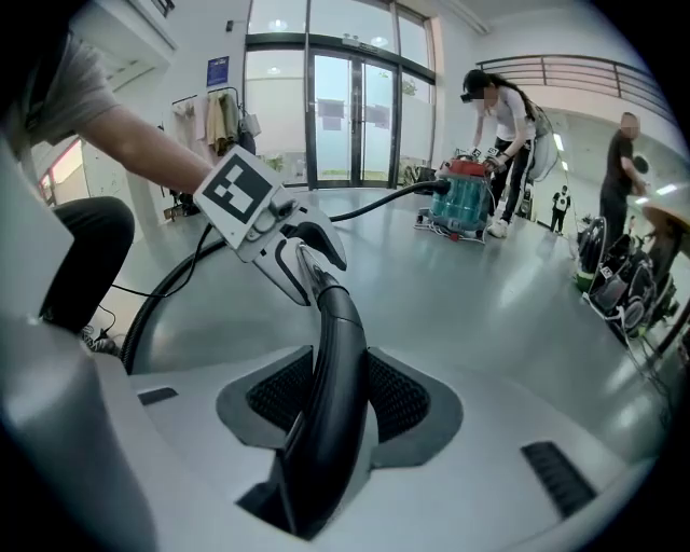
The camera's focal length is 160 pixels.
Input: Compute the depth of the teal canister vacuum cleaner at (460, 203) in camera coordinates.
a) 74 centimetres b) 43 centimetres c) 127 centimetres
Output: a
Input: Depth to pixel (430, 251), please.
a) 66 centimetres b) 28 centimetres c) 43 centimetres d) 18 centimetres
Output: a
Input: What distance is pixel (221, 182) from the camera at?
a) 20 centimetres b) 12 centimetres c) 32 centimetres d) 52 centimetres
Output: b
